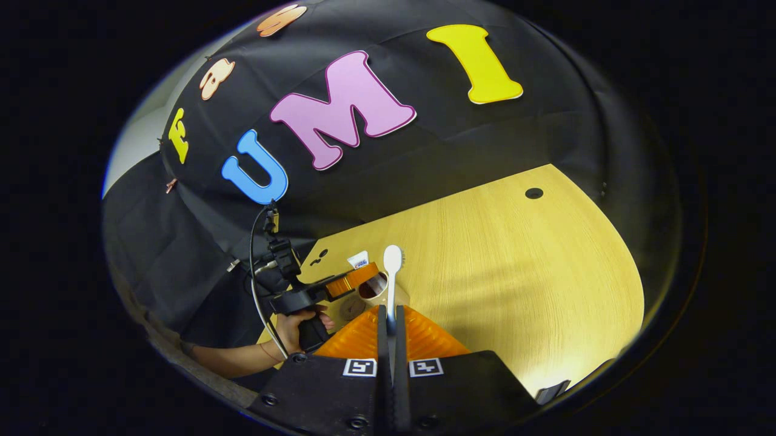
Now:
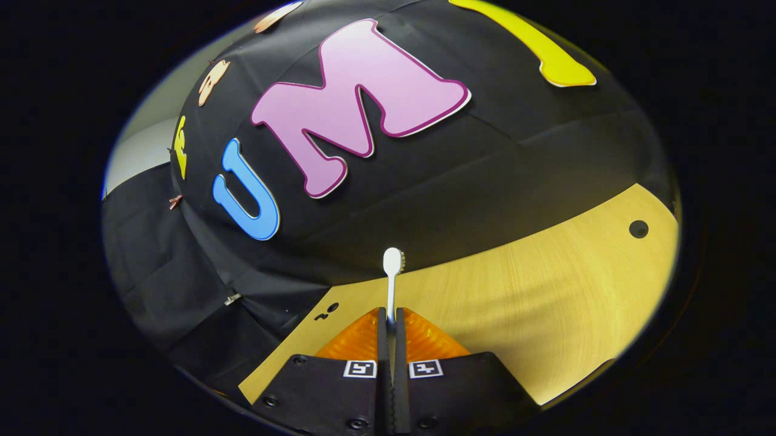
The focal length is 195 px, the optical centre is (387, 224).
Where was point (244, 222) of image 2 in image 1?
[252, 192]
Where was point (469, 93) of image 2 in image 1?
[415, 113]
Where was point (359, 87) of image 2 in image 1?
[352, 106]
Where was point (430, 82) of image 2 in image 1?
[393, 106]
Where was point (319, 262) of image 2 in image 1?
[313, 217]
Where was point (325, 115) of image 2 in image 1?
[329, 121]
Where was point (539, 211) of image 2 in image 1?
[459, 178]
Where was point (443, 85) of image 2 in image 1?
[401, 109]
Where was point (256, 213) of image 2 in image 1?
[266, 183]
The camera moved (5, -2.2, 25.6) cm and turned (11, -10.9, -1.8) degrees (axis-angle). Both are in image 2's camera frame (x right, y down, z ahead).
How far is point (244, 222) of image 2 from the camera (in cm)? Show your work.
In image 1: (252, 192)
Lens distortion: too large to triangulate
Depth by eye: about 52.1 cm
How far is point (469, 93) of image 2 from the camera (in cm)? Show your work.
In image 1: (415, 113)
Lens distortion: too large to triangulate
Depth by eye: about 20.3 cm
